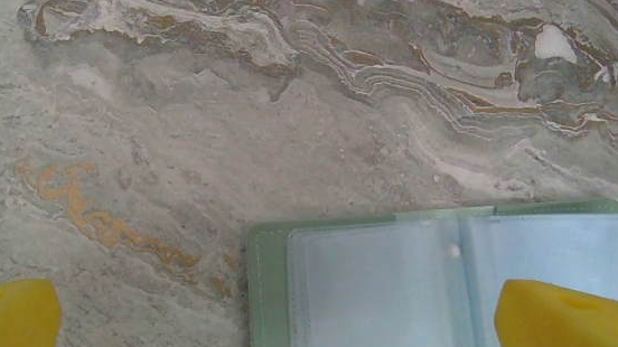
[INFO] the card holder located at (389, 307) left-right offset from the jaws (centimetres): right 4.2
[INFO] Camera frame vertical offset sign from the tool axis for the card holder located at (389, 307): down
